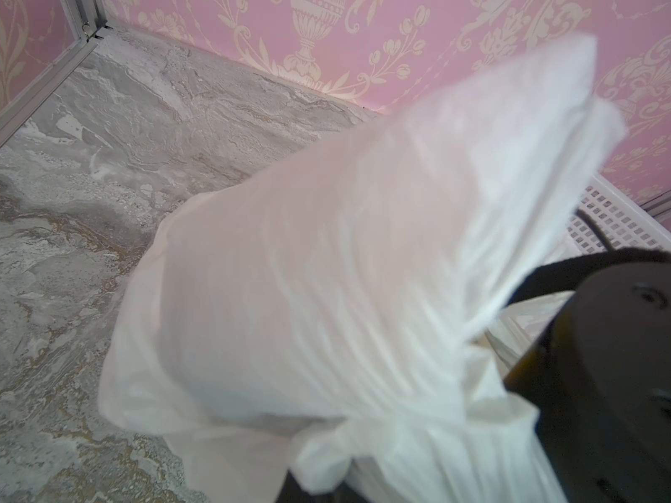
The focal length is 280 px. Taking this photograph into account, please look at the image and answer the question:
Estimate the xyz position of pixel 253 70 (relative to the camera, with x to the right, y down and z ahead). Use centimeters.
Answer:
(-13.7, -28.1, 45.9)

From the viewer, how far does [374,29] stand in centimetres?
42.9

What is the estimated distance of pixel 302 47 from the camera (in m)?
0.452

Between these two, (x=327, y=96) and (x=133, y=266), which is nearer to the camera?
(x=133, y=266)

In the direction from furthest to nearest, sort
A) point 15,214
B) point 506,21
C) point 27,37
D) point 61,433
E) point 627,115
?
point 627,115 → point 506,21 → point 27,37 → point 15,214 → point 61,433

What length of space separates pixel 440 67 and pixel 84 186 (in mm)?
518

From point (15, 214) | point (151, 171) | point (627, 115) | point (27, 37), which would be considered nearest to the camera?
point (15, 214)

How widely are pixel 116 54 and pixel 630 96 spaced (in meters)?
0.817

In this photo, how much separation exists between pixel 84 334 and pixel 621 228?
666mm

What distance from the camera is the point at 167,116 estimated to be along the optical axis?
1.139ft

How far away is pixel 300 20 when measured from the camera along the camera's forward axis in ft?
1.385

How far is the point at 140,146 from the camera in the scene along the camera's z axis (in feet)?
1.036

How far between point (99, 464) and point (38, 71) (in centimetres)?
46.7

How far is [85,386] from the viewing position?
20.7 cm

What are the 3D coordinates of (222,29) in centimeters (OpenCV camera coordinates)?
(-17.9, -32.7, 43.5)

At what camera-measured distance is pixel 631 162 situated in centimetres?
61.6

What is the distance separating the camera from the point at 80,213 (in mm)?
260

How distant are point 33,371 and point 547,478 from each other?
0.990ft

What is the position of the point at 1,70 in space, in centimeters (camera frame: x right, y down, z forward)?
(-39.5, -20.0, 31.7)

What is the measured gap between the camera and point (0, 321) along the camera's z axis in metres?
0.206

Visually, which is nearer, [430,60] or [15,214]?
[15,214]
